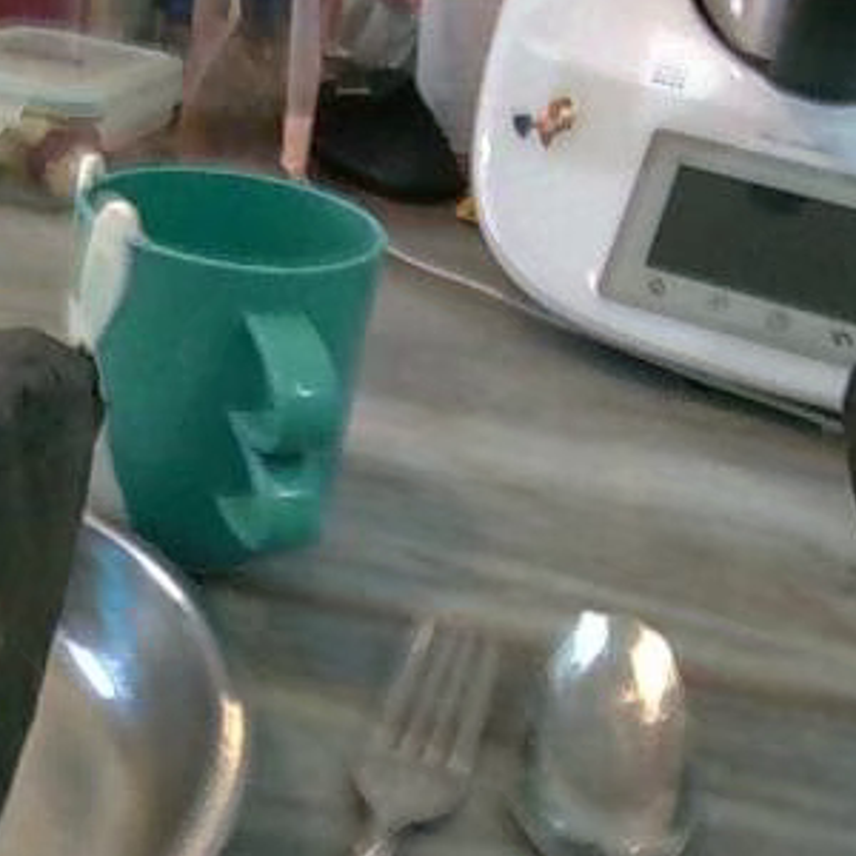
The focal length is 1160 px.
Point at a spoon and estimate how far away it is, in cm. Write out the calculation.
Position in the image: (603, 797)
Edge pixels: (515, 818), (688, 809)
Size in the image = sqrt((688 - 515)**2 + (818 - 809)**2) = 173 px
True size ~ 3.7 cm
Distance = focal length * true size / size in the image = 1160 * 3.7 / 173 = 24.8 cm
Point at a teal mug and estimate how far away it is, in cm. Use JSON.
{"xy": [223, 283], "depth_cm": 26.7}
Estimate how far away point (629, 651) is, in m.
0.261
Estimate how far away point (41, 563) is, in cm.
8.7
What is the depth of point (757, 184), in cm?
49.5
